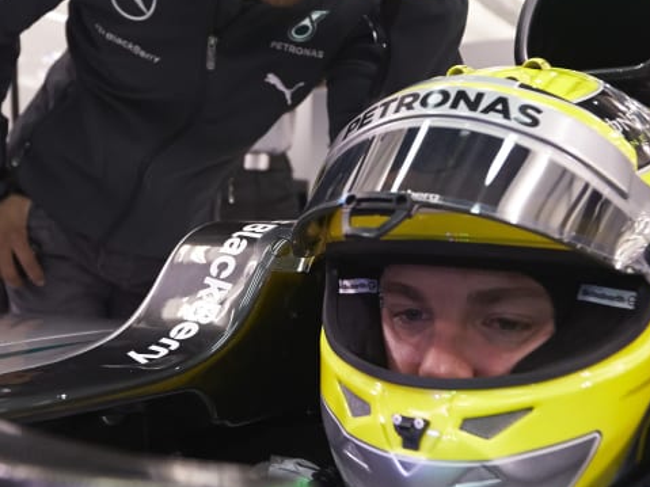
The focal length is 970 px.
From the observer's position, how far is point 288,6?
147 cm

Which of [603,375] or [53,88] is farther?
[53,88]

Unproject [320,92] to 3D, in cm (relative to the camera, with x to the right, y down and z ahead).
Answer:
(-4, -97, 623)

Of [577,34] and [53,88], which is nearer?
[577,34]

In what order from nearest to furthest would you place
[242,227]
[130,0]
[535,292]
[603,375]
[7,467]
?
1. [7,467]
2. [603,375]
3. [535,292]
4. [242,227]
5. [130,0]

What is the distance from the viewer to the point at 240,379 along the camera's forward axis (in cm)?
108

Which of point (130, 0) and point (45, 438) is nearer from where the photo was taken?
point (45, 438)

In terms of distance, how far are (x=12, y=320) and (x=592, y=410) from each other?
90 centimetres

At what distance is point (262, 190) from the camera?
4.11 m

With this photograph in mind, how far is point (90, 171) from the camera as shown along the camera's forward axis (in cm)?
166

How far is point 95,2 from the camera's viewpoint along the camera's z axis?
150 cm

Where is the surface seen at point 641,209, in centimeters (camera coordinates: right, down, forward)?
(26, -3, 83)

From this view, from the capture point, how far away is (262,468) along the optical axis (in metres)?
1.01

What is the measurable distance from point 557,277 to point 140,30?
0.84 m

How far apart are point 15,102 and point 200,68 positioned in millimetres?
433

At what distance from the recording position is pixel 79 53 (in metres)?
1.62

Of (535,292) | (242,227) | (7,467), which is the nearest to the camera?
(7,467)

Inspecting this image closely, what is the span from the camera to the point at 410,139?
0.82m

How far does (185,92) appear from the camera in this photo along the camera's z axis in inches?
61.4

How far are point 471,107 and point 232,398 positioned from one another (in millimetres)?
438

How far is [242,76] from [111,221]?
34cm

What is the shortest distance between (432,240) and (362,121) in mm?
130

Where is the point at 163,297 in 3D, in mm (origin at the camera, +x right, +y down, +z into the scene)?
(-195, 64, 1141)
